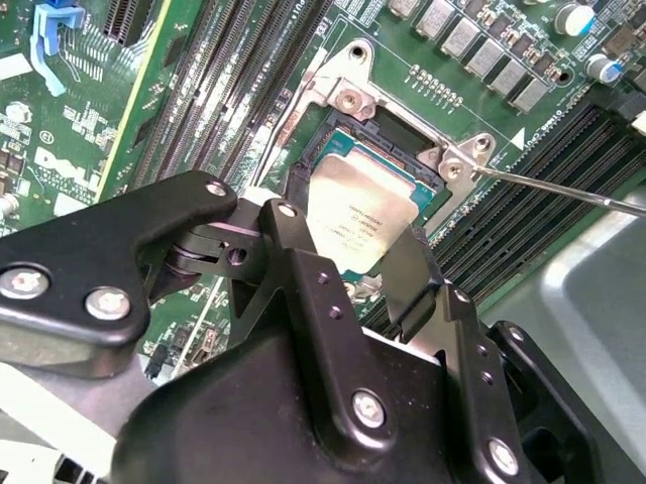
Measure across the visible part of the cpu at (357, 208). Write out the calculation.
Actual size ≈ 4.1 cm
Edges: (312, 175), (397, 238)
Size in pixels = √((397 - 312)² + (238 - 175)²) = 106 px
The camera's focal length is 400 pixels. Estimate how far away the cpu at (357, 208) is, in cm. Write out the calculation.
Distance from the camera = focal length · actual size / size in pixels = 400 · 4.1 / 106 = 15.5 cm
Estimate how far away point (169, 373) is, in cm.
23.1
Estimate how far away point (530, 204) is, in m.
0.157
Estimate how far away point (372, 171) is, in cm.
14.4
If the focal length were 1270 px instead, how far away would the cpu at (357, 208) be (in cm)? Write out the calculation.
Distance from the camera = focal length · actual size / size in pixels = 1270 · 4.1 / 106 = 49.1 cm
